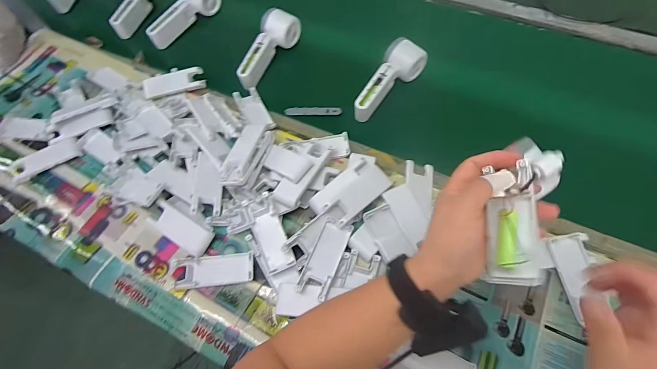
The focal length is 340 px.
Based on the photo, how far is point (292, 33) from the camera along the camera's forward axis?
24.99 inches

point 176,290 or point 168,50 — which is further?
point 168,50

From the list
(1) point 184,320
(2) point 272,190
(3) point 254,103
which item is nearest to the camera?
(1) point 184,320

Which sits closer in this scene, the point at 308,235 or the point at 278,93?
the point at 308,235

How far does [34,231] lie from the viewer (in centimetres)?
49.2

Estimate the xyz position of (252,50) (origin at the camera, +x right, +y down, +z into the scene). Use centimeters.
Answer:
(-13.4, -23.7, 59.9)

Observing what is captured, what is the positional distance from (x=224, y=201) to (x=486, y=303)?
37.3 centimetres

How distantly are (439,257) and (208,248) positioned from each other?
31.3 centimetres

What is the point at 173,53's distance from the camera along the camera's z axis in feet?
2.332

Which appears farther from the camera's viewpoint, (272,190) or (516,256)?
(272,190)

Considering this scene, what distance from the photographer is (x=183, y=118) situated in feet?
1.816

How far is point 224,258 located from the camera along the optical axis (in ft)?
1.468

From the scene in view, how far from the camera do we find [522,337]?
0.394 metres

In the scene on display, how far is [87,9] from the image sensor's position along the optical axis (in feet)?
2.485

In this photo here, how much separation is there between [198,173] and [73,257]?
199 millimetres

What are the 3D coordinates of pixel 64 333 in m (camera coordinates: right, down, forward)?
(-1.009, 0.570, 1.286)

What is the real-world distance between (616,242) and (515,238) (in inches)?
10.45

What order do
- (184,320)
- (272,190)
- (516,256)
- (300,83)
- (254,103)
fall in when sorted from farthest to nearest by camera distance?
1. (300,83)
2. (254,103)
3. (272,190)
4. (184,320)
5. (516,256)

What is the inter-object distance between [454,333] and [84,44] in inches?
32.35

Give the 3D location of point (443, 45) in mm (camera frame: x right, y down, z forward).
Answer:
(239, -290, 699)

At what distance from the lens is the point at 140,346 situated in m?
1.345

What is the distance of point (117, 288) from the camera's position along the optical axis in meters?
0.437

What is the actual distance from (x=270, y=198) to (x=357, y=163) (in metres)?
0.133
